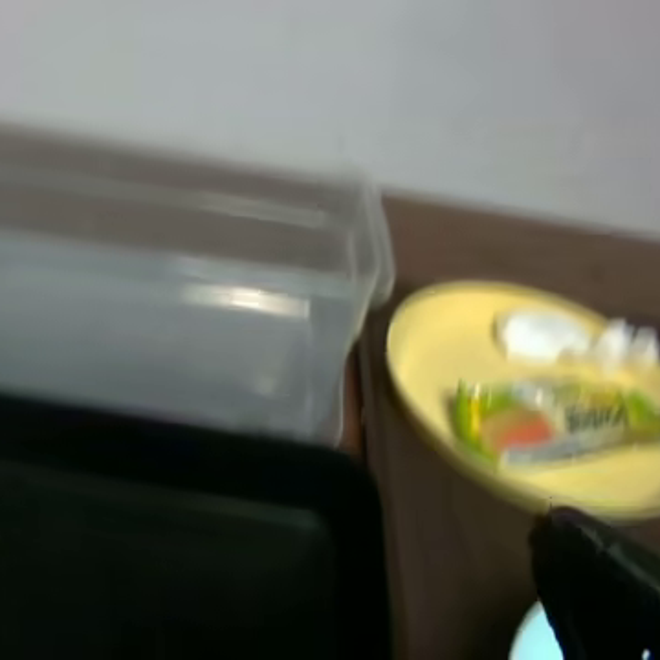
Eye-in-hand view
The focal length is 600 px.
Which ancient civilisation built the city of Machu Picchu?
The Inca civilisation

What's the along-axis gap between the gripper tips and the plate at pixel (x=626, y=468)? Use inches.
7.3 inches.

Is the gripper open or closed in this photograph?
It cannot be determined.

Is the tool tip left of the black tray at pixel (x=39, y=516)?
No.

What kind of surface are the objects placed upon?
The objects are placed upon a dark brown surface.

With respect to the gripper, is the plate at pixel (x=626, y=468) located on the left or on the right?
Right.

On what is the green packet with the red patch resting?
The green packet is resting on a yellow plate.

